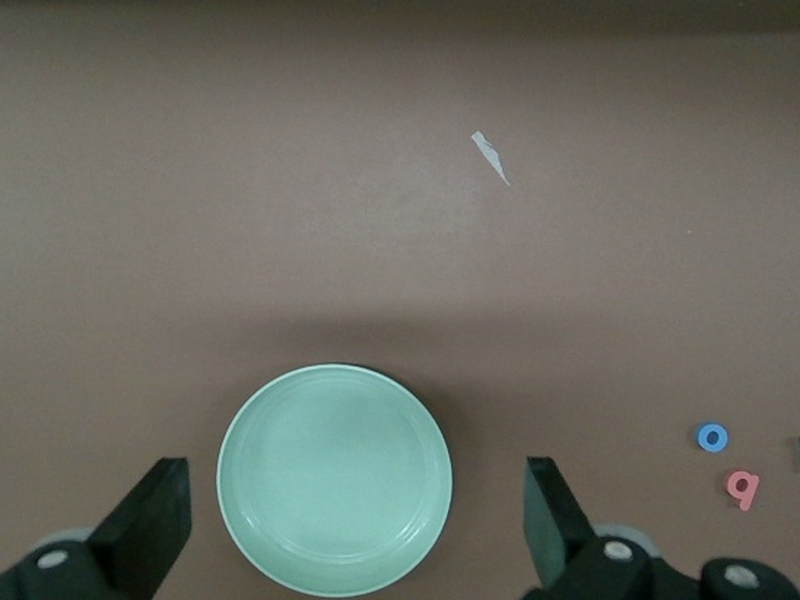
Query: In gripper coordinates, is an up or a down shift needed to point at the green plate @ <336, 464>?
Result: Down
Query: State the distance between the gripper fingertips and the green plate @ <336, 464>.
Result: Roughly 13.9 inches
